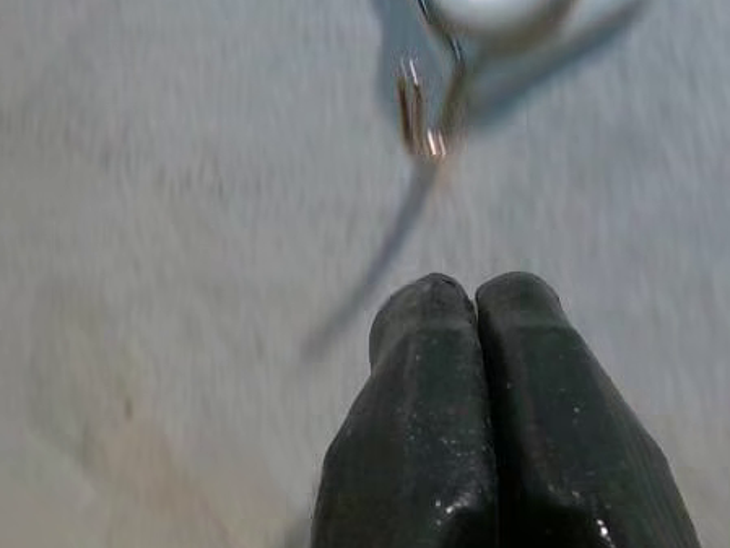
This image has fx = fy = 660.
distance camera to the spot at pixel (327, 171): 5.8 inches.
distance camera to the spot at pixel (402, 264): 5.5 inches.
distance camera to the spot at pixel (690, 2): 4.0 inches.
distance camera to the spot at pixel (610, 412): 2.6 inches.
